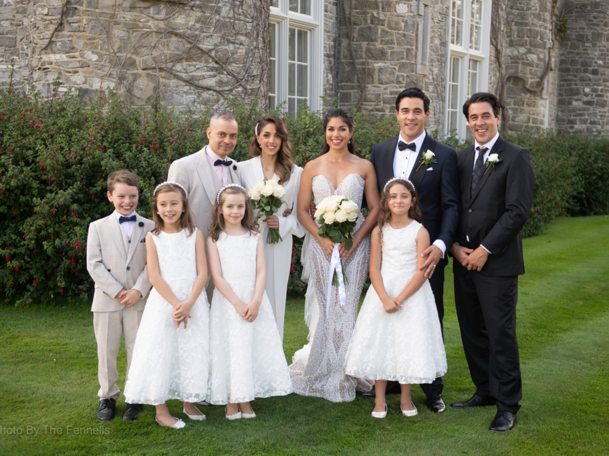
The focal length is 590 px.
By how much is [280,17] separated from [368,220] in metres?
7.66

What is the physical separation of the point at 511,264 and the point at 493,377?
791 millimetres

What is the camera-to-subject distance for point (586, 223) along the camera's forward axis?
14.3 metres

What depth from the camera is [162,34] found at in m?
8.08

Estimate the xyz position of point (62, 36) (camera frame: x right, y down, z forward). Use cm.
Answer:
(-334, -265, 815)

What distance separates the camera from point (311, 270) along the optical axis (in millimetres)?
4597

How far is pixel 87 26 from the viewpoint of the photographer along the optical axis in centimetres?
807

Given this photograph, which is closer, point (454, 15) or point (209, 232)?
point (209, 232)

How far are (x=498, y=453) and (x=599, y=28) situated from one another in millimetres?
18977

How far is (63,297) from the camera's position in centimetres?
694

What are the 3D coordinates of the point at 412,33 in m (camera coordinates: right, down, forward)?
(2.18, -3.91, 11.77)

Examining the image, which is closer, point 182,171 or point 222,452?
point 222,452

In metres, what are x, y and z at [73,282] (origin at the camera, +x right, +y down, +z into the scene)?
(-2.67, 0.62, 6.81)

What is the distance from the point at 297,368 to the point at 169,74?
5037mm

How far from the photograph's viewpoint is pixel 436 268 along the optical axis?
423 centimetres

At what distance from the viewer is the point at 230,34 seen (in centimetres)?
845

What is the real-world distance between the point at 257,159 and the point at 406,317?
1632 mm

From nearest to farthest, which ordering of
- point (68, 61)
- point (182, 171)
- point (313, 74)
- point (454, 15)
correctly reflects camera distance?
1. point (182, 171)
2. point (68, 61)
3. point (313, 74)
4. point (454, 15)

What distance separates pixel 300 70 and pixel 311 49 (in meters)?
0.49

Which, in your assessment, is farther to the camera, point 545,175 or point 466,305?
point 545,175

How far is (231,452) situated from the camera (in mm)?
3536

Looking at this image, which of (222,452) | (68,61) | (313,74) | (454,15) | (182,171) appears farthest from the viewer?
(454,15)

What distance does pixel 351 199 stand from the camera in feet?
14.2
